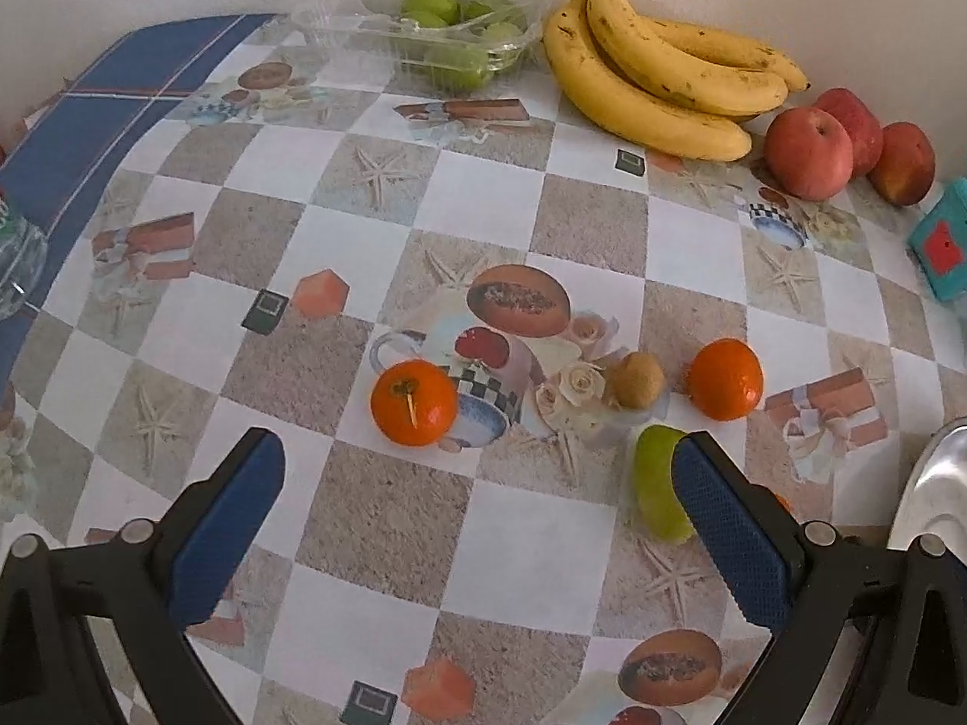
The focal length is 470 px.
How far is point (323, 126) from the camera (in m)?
0.298
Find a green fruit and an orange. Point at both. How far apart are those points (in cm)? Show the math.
Green fruit: pixel (657, 483), depth ≈ 16.7 cm
Orange: pixel (415, 403), depth ≈ 18.1 cm
Difference in the image plane ≈ 10.2 cm
Depth difference = 18.1 - 16.7 = 1.4 cm
Total distance = √(difference in the image plane² + depth difference²) = √(10.2² + 1.4²) = 10.3 cm
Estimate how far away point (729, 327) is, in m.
0.233
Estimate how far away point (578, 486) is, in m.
0.194
